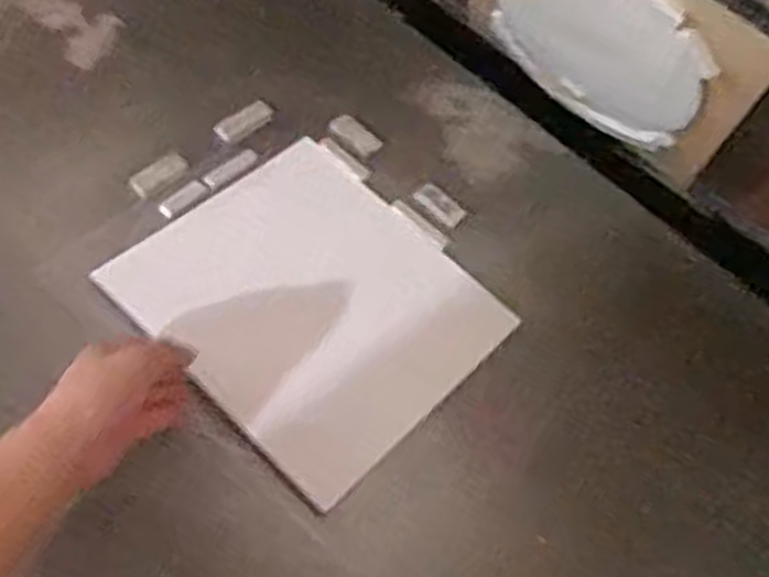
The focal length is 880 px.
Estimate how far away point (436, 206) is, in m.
0.82
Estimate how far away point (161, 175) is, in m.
0.78
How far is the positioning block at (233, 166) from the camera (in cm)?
80.3
